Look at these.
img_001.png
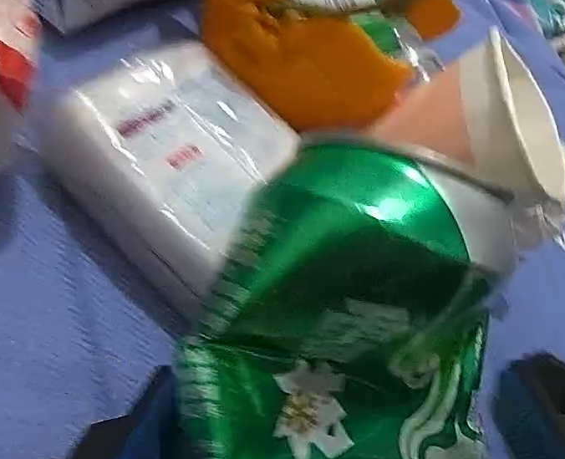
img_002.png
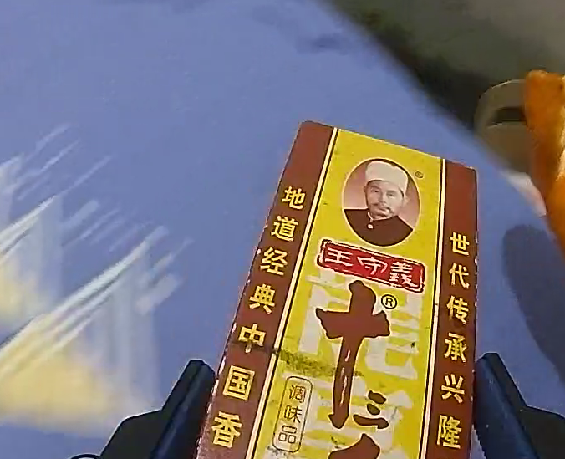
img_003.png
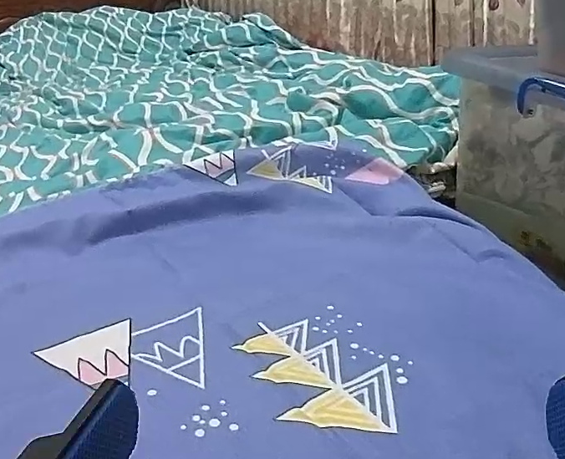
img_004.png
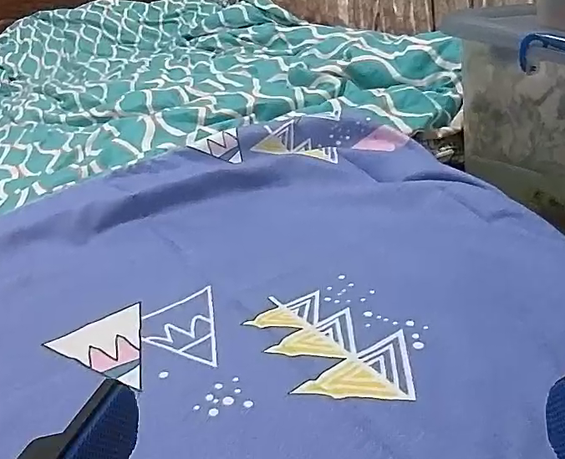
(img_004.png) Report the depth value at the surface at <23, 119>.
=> 119.9 cm
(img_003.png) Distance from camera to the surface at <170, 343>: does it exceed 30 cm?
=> Yep
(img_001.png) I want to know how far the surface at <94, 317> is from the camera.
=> 13.2 cm
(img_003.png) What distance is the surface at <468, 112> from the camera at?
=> 69.9 cm
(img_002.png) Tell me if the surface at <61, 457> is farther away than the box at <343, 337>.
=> Yep
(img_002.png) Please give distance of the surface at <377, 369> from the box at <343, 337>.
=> 1.1 cm
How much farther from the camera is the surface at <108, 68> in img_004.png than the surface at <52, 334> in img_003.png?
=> 118.8 cm
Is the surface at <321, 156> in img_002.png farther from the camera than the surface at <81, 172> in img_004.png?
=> Nope
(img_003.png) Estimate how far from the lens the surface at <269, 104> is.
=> 113.6 cm
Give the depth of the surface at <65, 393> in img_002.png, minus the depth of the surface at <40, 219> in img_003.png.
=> -41.9 cm
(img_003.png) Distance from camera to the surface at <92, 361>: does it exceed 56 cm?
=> Nope
